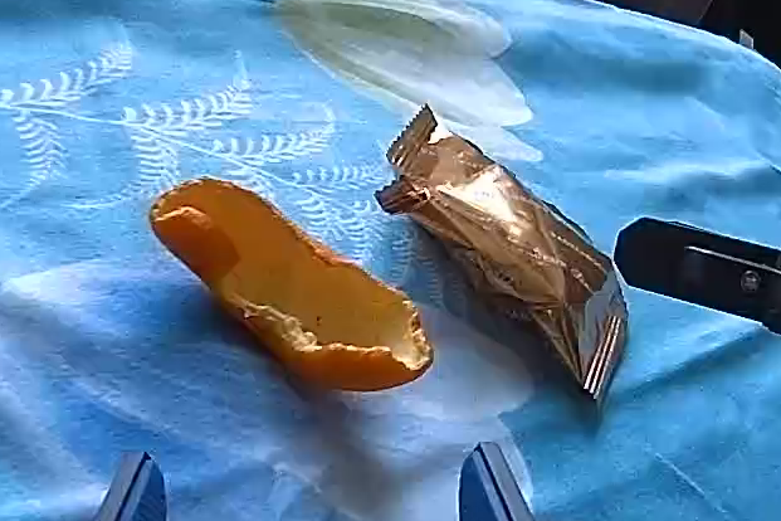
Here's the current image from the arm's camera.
[request] I want a half-size crop that excludes the brown foil snack wrapper @ column 522, row 253. Which half do I discard, right or left?
[reply] Right
[request] If a robot that mixes up left and right were told to grab the one on the right in this view, which of the brown foil snack wrapper @ column 522, row 253 or the orange peel @ column 340, row 326 would it grab?
[reply] The orange peel
